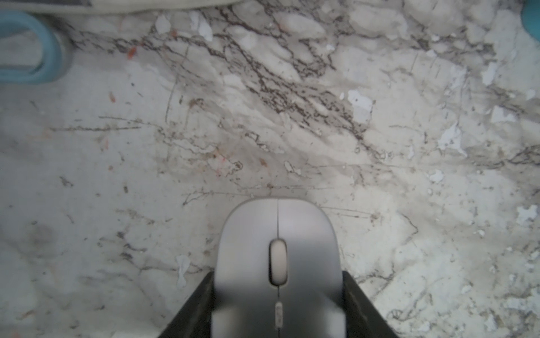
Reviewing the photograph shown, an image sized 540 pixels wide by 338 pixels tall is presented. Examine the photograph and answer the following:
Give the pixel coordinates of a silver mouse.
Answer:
(278,257)

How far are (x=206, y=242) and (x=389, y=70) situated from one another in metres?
0.131

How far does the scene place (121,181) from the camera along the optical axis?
9.1 cm

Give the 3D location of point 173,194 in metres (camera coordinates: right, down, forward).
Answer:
(-0.049, 0.010, 0.094)

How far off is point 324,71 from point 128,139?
10.3 centimetres

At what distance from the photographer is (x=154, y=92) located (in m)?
0.091

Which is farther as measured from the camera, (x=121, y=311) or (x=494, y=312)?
(x=494, y=312)

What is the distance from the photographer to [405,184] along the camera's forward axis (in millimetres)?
109

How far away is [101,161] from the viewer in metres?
0.090

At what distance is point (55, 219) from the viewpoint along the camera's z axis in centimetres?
8.9

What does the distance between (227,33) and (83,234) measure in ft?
0.376

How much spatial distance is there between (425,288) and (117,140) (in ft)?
0.607

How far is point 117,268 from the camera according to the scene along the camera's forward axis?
0.304ft

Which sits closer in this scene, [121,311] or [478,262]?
[121,311]

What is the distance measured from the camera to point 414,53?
0.106m

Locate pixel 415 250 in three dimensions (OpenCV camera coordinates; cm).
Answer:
(8.4, 4.3, 11.1)

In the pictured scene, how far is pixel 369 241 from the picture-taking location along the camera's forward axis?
4.23 inches
